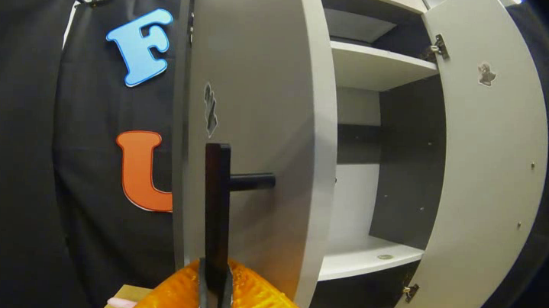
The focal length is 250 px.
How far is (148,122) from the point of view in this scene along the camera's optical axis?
0.697m

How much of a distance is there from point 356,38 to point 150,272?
1.091 meters

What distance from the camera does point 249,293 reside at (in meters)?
0.094

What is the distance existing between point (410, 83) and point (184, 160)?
0.525 metres

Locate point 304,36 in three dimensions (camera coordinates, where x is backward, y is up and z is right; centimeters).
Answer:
(-11.3, 6.8, 1.9)

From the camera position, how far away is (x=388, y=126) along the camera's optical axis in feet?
1.974

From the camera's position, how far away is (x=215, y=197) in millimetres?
114

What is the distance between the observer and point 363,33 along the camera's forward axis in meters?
0.561

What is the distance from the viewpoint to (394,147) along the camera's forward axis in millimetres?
573

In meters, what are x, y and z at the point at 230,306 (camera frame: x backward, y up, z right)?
(-0.080, -0.071, -0.014)

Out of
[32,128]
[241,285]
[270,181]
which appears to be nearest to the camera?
[241,285]

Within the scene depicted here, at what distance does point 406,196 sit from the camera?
504mm

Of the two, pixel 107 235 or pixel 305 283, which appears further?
pixel 107 235

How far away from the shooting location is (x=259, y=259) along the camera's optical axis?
0.146m

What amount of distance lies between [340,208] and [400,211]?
0.159 m

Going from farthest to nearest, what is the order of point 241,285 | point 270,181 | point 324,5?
point 324,5 → point 270,181 → point 241,285

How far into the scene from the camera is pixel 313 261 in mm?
114

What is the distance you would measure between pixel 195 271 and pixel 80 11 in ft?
3.678

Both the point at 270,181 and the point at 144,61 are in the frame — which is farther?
the point at 144,61

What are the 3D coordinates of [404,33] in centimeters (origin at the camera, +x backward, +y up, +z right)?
(-45.6, 31.5, 33.1)

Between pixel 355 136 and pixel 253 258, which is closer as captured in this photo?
pixel 253 258

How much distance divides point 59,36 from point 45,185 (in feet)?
2.175

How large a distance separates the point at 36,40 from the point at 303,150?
98.9cm
